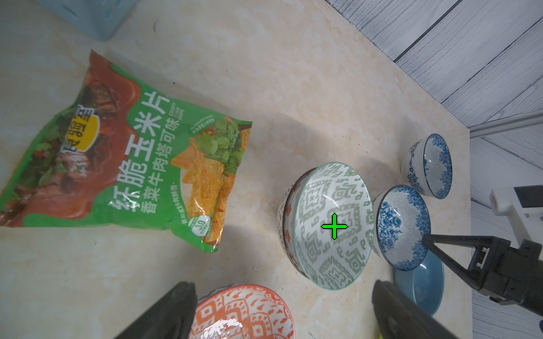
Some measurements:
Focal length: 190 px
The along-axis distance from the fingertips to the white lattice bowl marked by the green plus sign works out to 12.7 cm.
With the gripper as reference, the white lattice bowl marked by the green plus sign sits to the right.
